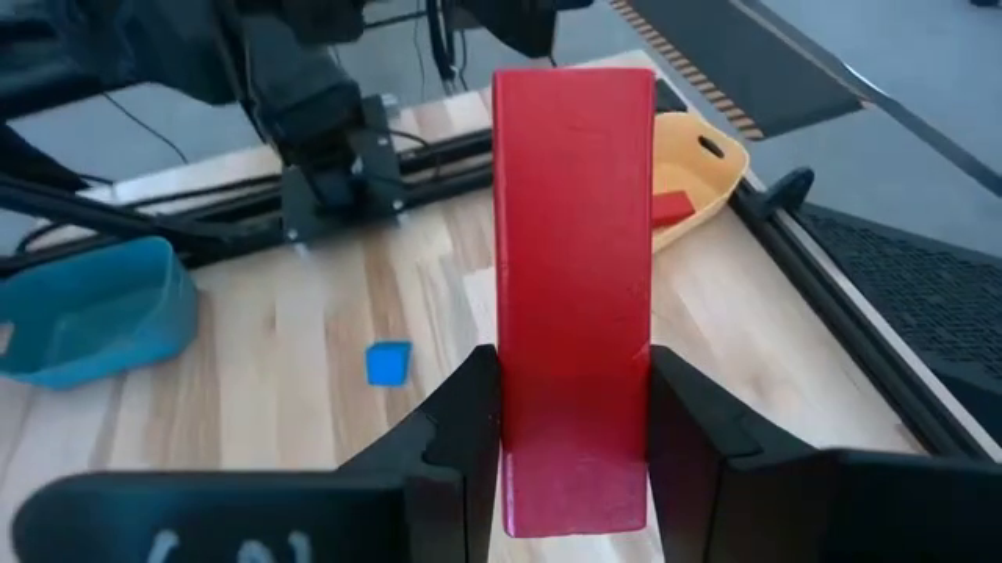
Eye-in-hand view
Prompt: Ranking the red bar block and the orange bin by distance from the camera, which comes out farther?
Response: The orange bin lies farther out.

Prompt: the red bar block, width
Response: It measures about 0.029 m.

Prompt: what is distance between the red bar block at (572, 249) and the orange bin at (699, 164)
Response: Best guess: 0.460 m.

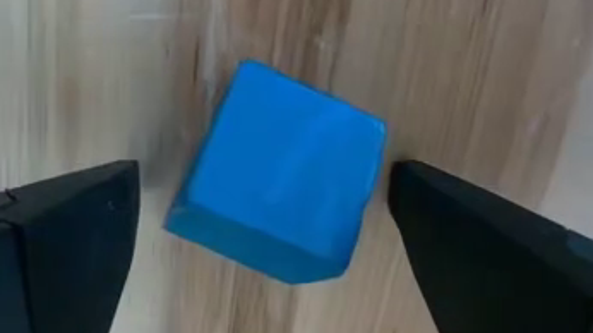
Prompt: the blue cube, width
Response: It measures about 0.027 m.

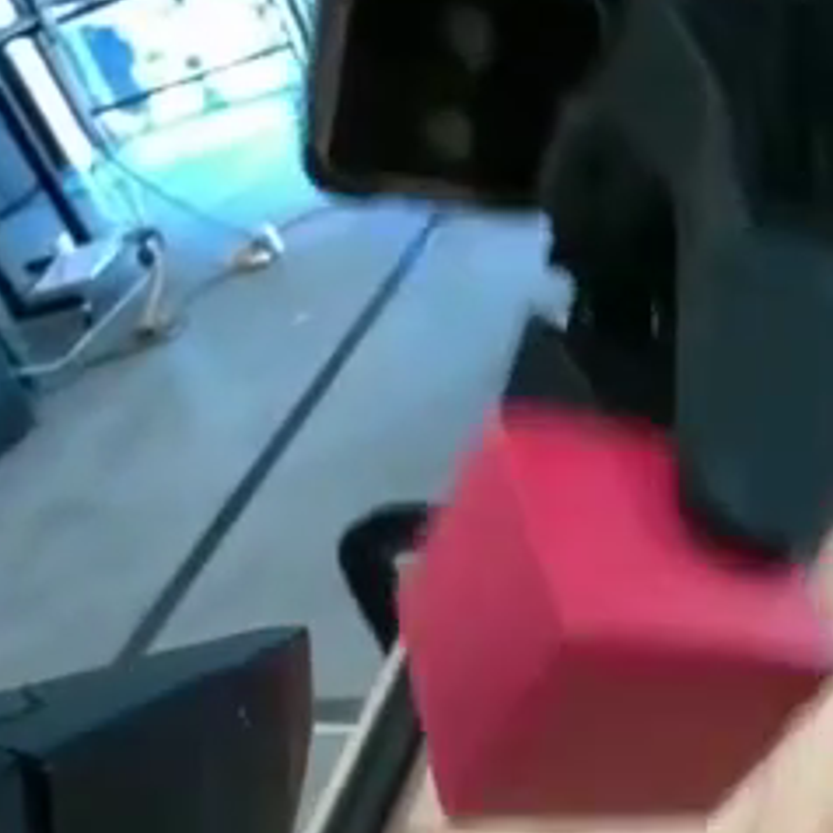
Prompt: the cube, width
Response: It measures about 0.040 m.

